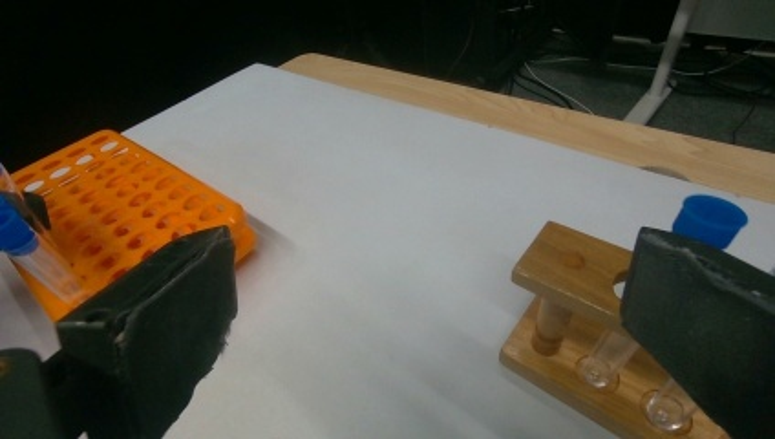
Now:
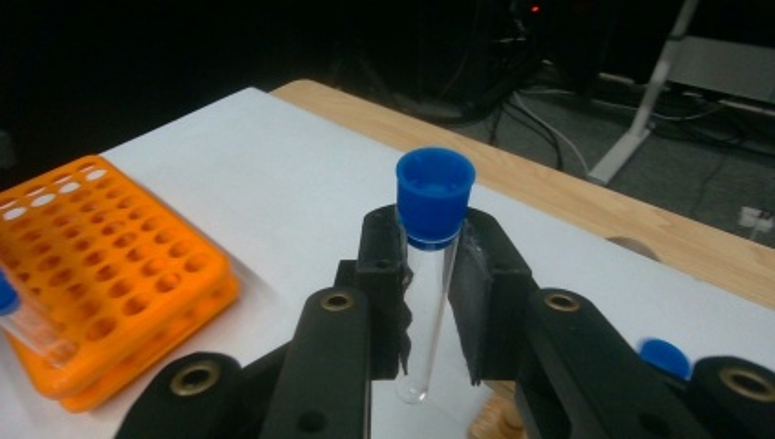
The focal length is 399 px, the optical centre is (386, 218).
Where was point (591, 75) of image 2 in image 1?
[604, 39]
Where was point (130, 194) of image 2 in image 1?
[143, 160]
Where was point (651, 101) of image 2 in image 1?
[671, 57]
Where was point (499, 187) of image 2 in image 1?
[516, 130]
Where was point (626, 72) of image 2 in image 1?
[641, 33]
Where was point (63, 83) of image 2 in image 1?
[76, 85]
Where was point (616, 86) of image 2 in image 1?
[632, 48]
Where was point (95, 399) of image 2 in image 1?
hidden
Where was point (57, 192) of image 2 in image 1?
[73, 165]
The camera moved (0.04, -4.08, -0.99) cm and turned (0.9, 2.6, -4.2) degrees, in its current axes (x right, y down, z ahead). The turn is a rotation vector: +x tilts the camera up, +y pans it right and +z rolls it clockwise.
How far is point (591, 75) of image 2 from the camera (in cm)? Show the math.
Same point in image 1: (604, 39)
Lens distortion: small
Without the rotation = (604, 39) rotated by (-0.9, -2.6, 4.2) degrees = (592, 66)
Disparity in y = 66 - 75 = -9 px, too small to triangulate
Depth by eye ≈ 148.1 cm
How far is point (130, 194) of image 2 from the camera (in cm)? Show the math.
Same point in image 1: (143, 160)
Lens distortion: small
Without the rotation = (143, 160) rotated by (-0.9, -2.6, 4.2) degrees = (123, 146)
Disparity in y = 146 - 194 = -48 px
Pixels from centre = 146 - 218 = -72 px
Depth = (focal length · move down - pixels from centre · move ahead) / disparity = (399 · (-4.08) - (-72) · (-0.99)) / (-48) = (-1627.92 - 71.28) / (-48) = -1699.2 / (-48) = 35.4 cm
